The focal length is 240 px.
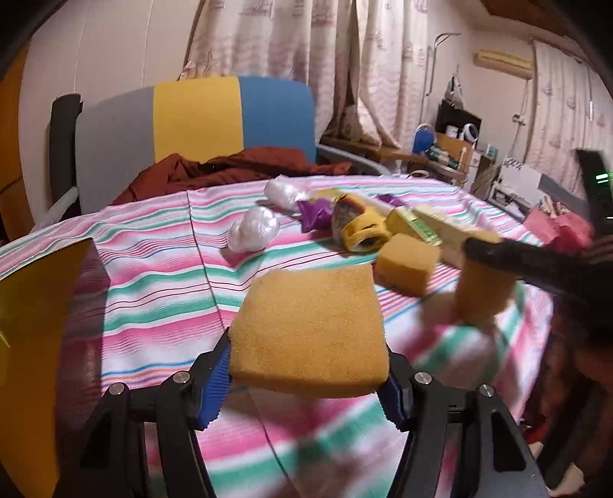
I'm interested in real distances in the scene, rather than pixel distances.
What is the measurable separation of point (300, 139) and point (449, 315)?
1059mm

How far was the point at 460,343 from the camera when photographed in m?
0.159

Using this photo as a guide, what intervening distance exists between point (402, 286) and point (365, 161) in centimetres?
79.5

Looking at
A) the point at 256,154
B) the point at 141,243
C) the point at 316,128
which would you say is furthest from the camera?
the point at 316,128

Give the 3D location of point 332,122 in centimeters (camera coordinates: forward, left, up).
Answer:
(124.0, -19.0, 88.9)

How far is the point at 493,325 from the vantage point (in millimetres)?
174

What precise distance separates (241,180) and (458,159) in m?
2.133

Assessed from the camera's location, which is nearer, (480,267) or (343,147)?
(480,267)

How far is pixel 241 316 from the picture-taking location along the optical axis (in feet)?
0.358

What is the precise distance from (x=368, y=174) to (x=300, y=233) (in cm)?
68.5

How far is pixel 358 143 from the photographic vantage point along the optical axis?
1181 mm

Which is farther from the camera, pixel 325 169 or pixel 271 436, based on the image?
pixel 325 169

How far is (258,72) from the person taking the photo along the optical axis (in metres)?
0.894

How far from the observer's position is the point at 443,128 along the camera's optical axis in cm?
182.6

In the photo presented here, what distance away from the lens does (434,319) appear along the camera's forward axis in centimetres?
18.2

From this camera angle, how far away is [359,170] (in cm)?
87.8

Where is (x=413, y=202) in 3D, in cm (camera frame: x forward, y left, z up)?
(46.4, -24.8, 14.4)

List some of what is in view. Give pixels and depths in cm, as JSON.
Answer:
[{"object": "flat sponge", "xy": [308, 333], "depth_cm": 9.8}, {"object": "striped cloth", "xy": [153, 291], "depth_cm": 18.1}]
